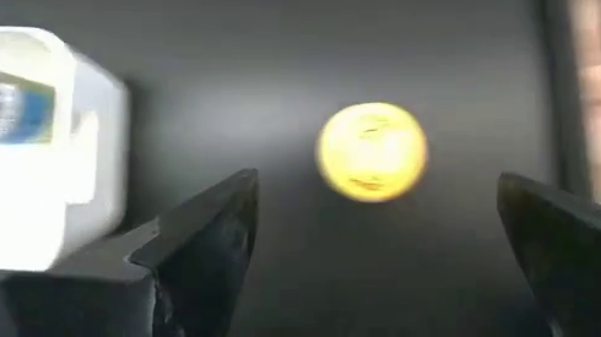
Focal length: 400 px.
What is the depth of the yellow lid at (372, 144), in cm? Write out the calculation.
Physical span ≈ 4.9 cm
Edges: (372, 103), (372, 201)
Span in the image = 201 - 103 = 98 px
Depth = focal length · physical span / span in the image = 400 · 4.9 / 98 = 20.0 cm
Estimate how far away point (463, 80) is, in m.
0.322
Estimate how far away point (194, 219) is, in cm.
7.3
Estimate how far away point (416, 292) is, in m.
0.302
